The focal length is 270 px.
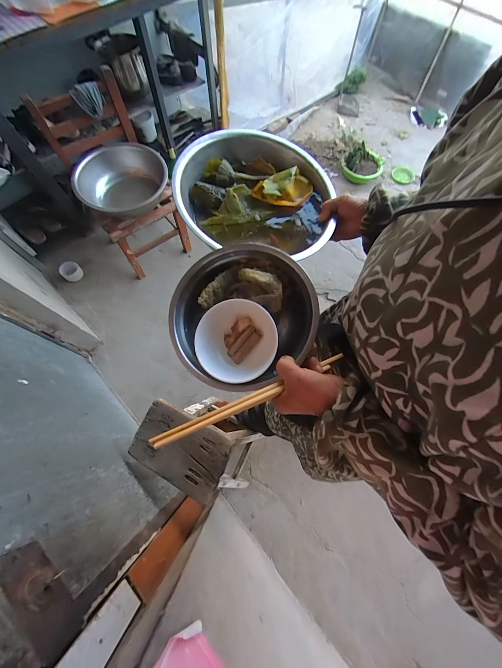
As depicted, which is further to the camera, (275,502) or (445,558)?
(275,502)

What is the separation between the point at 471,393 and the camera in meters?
0.155

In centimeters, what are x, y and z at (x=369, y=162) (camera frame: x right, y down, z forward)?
(101.9, -147.6, 229.3)

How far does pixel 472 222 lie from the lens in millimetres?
160

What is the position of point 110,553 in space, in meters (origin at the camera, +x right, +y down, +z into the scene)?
(-0.252, 0.395, 0.476)

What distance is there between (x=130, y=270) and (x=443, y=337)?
1.597 metres

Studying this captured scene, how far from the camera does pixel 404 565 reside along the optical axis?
3.391ft

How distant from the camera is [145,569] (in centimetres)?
49.3

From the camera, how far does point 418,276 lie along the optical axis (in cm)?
20.0

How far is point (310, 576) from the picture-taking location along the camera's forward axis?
0.998 metres

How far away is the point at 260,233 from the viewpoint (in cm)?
48.4

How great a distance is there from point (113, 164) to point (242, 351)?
126.9 centimetres

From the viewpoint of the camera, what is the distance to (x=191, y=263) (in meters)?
1.572

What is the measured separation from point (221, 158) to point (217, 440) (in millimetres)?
677

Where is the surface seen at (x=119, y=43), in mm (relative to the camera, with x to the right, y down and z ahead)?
(-635, -1407, 1308)

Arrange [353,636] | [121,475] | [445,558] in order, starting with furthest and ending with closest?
1. [353,636]
2. [121,475]
3. [445,558]

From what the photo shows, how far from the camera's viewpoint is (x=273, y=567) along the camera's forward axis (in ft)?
3.261

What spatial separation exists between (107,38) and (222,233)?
151.8 centimetres

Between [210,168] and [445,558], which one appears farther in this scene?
[210,168]

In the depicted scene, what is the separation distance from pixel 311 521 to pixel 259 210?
46.40 inches

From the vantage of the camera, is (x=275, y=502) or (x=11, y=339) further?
(x=275, y=502)

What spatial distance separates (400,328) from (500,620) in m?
0.248

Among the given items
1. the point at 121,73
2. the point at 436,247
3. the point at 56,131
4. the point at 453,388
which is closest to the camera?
the point at 453,388
